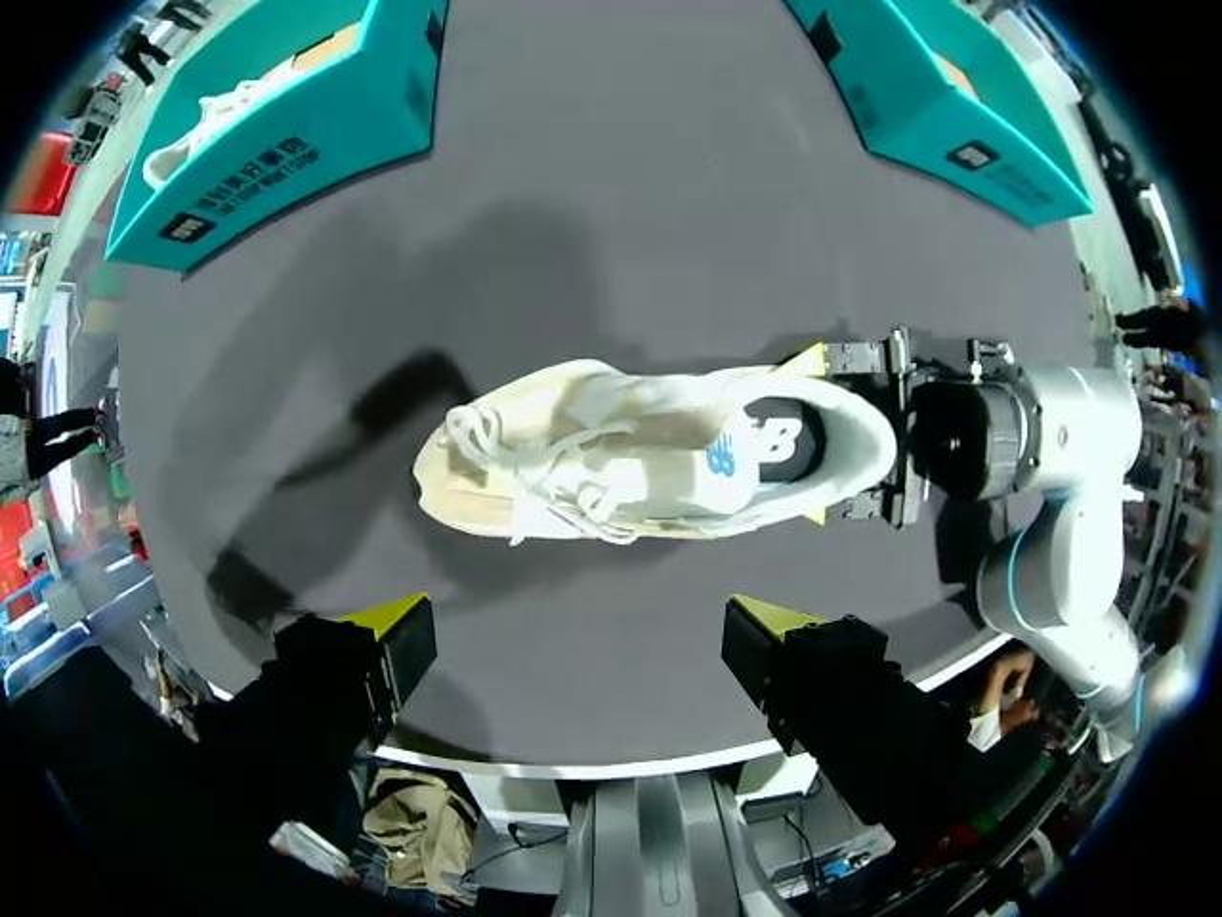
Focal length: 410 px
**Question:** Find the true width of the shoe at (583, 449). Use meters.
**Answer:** 0.083m

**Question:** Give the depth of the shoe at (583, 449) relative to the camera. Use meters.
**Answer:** 0.204m

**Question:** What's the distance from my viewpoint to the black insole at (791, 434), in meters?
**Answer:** 0.243m

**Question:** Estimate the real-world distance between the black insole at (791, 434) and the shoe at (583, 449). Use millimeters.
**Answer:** 140mm

